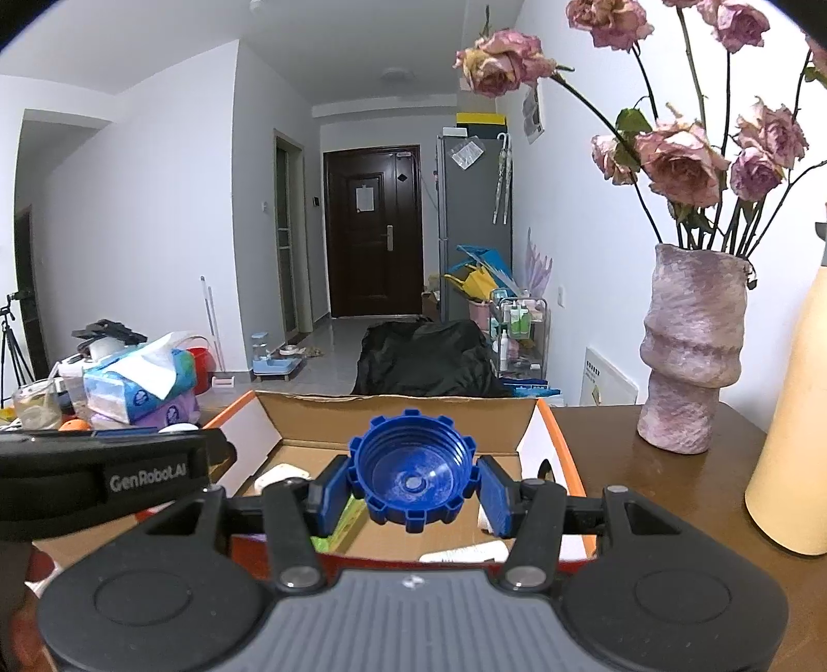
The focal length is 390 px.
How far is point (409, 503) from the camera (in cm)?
13.3
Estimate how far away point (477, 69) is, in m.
0.214
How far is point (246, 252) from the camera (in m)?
2.571
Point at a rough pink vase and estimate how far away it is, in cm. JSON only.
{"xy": [688, 356], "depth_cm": 33.5}
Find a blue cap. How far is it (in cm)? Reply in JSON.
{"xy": [414, 471], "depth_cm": 14.7}
